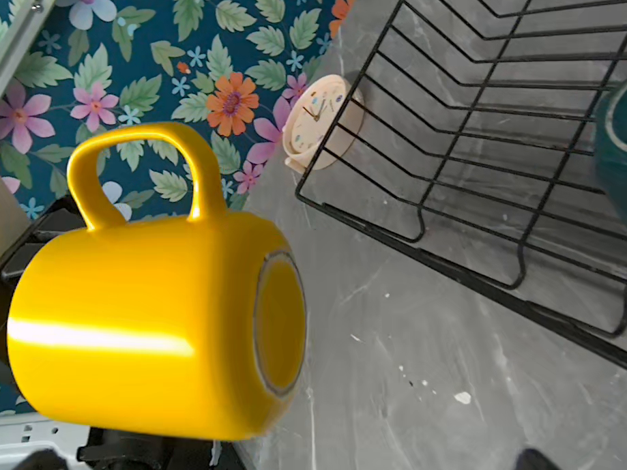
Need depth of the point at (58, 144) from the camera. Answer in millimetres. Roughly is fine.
Approximately 662 mm.
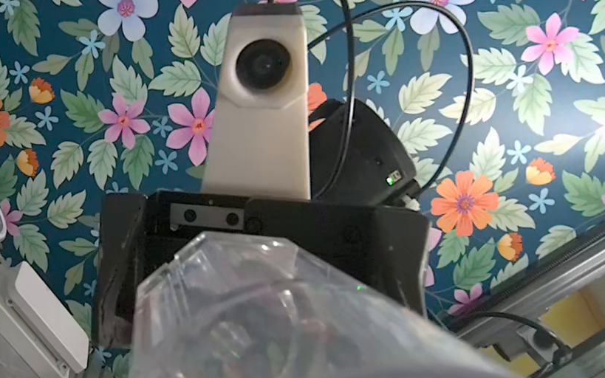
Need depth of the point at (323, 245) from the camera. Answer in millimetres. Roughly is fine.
Approximately 228 mm.
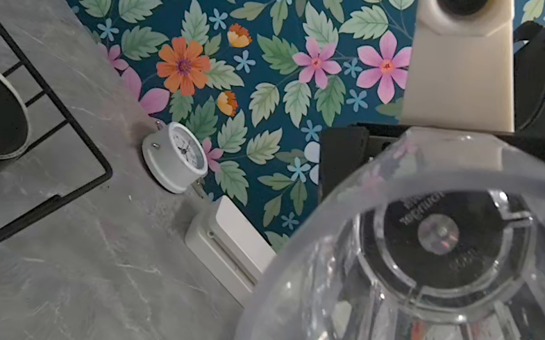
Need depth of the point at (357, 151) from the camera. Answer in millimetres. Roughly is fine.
Approximately 188 mm.
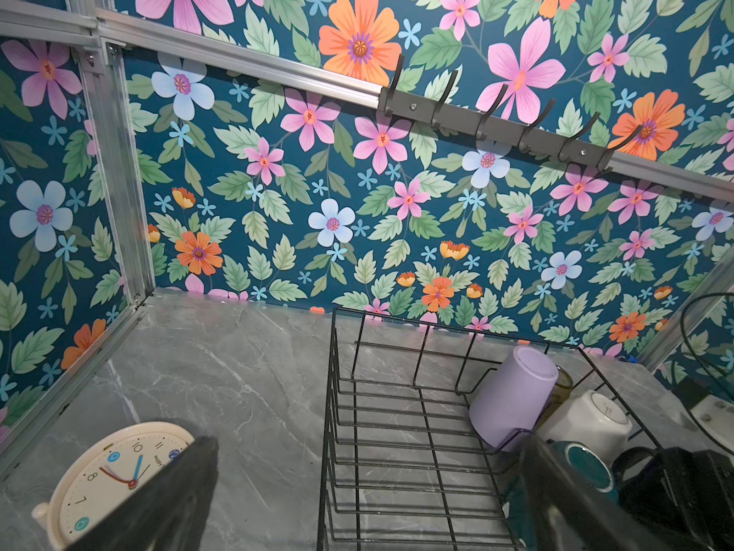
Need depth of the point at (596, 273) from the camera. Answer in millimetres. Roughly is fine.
Approximately 674 mm.
